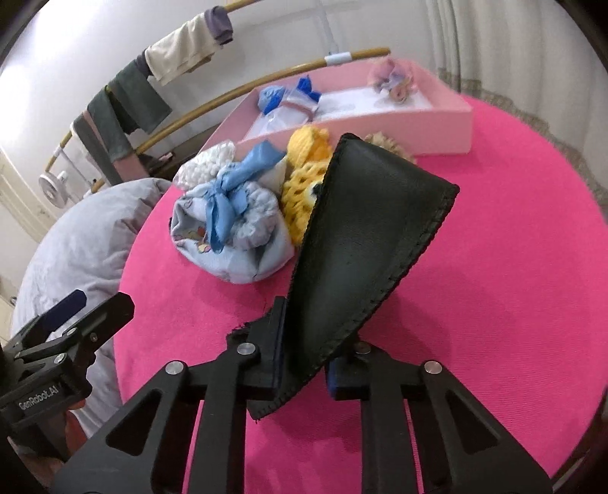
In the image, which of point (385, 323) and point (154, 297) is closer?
point (385, 323)

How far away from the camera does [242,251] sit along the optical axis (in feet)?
0.485

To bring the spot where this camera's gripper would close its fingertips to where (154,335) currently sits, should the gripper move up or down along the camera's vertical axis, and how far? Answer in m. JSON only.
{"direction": "down", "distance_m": 0.044}

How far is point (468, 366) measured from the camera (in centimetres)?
9.4

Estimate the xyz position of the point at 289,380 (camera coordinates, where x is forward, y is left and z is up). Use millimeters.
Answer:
(84, 5, -55)

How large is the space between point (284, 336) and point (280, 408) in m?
0.064

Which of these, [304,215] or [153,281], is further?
[153,281]

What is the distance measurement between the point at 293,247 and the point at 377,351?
4.05 inches

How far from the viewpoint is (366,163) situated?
7.7 cm

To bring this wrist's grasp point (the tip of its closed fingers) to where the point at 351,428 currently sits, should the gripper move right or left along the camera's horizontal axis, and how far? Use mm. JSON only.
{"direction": "right", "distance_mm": 26}

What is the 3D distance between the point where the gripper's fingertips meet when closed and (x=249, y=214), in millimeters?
66

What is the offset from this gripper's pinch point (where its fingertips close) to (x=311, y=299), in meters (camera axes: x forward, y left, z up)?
(-0.040, -0.003, 0.016)

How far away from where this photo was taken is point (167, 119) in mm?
1335

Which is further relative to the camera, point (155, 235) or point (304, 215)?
point (155, 235)

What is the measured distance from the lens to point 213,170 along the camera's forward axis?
180 millimetres

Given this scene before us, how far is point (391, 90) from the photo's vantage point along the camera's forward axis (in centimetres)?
25.5

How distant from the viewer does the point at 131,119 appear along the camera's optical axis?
1.010 m

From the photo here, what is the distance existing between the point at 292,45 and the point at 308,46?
0.104m

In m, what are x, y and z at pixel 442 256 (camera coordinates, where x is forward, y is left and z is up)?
(0.139, -0.096, -0.008)

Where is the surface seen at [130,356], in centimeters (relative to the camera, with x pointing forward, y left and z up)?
(16.2, 16.4, -10.6)

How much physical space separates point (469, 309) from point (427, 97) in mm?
313

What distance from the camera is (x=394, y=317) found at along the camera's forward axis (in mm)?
128

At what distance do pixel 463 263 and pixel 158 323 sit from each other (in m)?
0.250

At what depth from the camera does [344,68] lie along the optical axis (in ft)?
1.078

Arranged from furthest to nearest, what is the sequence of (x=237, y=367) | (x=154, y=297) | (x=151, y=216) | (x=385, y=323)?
(x=151, y=216) → (x=154, y=297) → (x=385, y=323) → (x=237, y=367)

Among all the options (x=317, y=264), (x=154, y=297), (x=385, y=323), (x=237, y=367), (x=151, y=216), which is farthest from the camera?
(x=151, y=216)

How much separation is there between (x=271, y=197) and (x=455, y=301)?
13.5 centimetres
